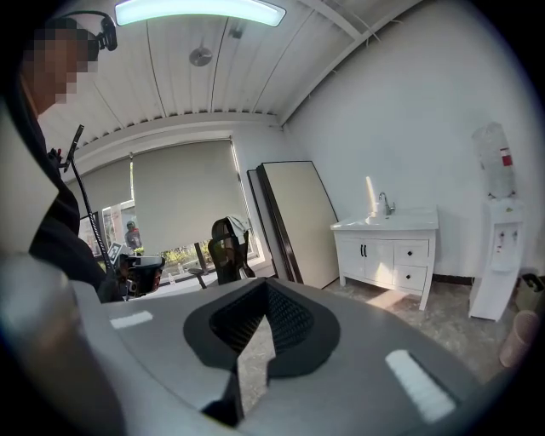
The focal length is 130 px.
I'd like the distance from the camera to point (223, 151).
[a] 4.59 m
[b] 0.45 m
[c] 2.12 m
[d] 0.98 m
[c]
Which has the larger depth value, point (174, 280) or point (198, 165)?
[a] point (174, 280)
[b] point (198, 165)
[b]
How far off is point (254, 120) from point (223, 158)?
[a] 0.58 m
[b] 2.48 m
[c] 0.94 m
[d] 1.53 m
[c]
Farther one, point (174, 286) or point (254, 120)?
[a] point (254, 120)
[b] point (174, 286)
[a]
